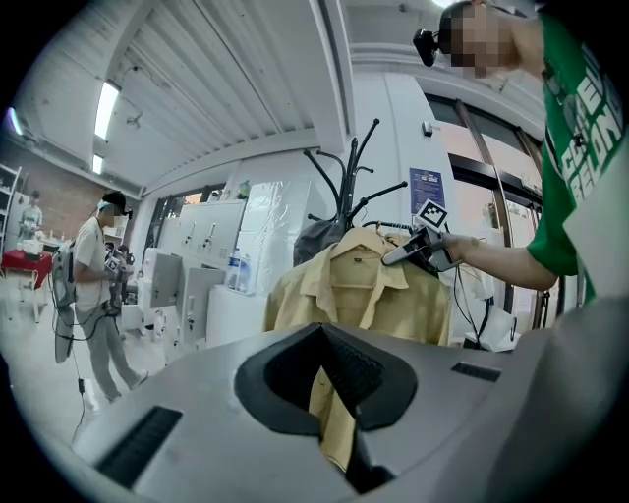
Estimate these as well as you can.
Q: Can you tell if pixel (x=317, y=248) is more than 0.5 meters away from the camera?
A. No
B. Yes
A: A
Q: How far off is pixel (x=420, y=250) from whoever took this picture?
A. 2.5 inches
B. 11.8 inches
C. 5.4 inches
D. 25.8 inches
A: B
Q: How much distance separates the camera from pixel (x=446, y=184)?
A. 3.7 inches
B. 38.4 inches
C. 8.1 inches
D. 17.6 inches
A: B
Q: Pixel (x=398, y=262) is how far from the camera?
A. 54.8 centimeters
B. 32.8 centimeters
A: B
